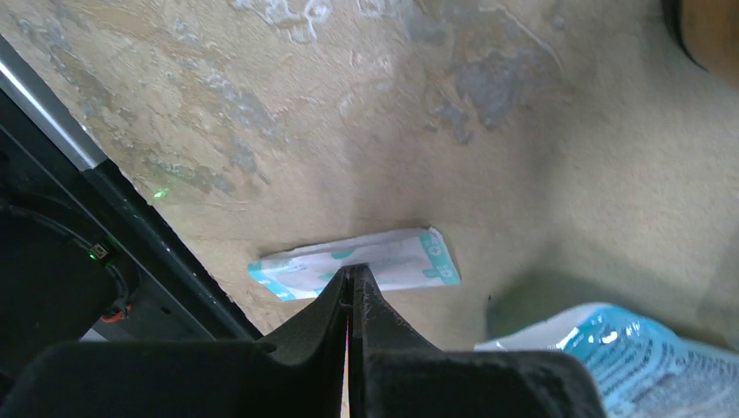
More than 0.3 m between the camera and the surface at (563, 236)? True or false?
false
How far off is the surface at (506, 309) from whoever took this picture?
About 0.154 m.
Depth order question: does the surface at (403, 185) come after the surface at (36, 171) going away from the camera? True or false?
false
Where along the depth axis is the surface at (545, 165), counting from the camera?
It's 0.109 m away.
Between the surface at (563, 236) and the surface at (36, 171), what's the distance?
Approximately 0.211 m.
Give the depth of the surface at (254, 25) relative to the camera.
0.102 m or so.
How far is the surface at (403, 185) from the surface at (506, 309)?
It comes to 0.072 m.
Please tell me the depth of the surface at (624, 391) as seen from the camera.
I'd estimate 0.139 m.
